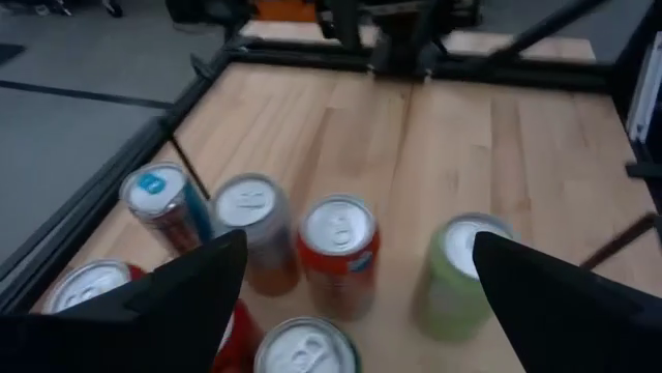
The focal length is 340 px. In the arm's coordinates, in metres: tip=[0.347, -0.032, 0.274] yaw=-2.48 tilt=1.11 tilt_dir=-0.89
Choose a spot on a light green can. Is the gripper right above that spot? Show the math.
Light green can: at (451, 307)
Spot straight below the gripper: below the image
Offset right in the image ~ 0.073 m
Offset up in the image ~ 0.050 m
Image right, in the arm's axes = (cos(yaw), sin(yaw)) = (cos(-2.48), sin(-2.48)) = (-0.789, -0.614)
Image up, in the arm's axes = (-sin(yaw), cos(yaw)) = (0.614, -0.789)
Move = offset right * image right + offset up * image up = 0.073 * (-0.789, -0.614) + 0.050 * (0.614, -0.789) = (-0.027, -0.084) m
New position = tip + move = (0.347, -0.032) + (-0.027, -0.084) = (0.320, -0.116) m
Distance to move = sqrt((-0.027)**2 + (-0.084)**2) = 0.088 m
Lined up (within 0.02 m)? 0.088 >= 0.02, so no
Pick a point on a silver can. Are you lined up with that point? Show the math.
Silver can: at (306, 346)
Spot straight below the gripper: below the image
Offset right in the image ~ -0.031 m
Offset up in the image ~ 0.006 m
Image right, in the arm's axes = (cos(yaw), sin(yaw)) = (cos(-2.48), sin(-2.48)) = (-0.789, -0.614)
Image up, in the arm's axes = (-sin(yaw), cos(yaw)) = (0.614, -0.789)
Move = offset right * image right + offset up * image up = -0.031 * (-0.789, -0.614) + 0.006 * (0.614, -0.789) = (0.028, 0.014) m
New position = tip + move = (0.347, -0.032) + (0.028, 0.014) = (0.375, -0.018) m
Distance to move = sqrt(0.028**2 + 0.014**2) = 0.031 m
Lined up (within 0.02 m)? 0.031 >= 0.02, so no
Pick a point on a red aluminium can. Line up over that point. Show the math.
Red aluminium can: at (242, 336)
Spot straight below the gripper: below the image
Offset right in the image ~ -0.079 m
Offset up in the image ~ 0.022 m
Image right, in the arm's axes = (cos(yaw), sin(yaw)) = (cos(-2.48), sin(-2.48)) = (-0.789, -0.614)
Image up, in the arm's axes = (-sin(yaw), cos(yaw)) = (0.614, -0.789)
Move = offset right * image right + offset up * image up = -0.079 * (-0.789, -0.614) + 0.022 * (0.614, -0.789) = (0.076, 0.031) m
New position = tip + move = (0.347, -0.032) + (0.076, 0.031) = (0.423, -0.001) m
Distance to move = sqrt(0.076**2 + 0.031**2) = 0.082 m
Already lined up (within 0.02 m)? 0.082 >= 0.02, so no
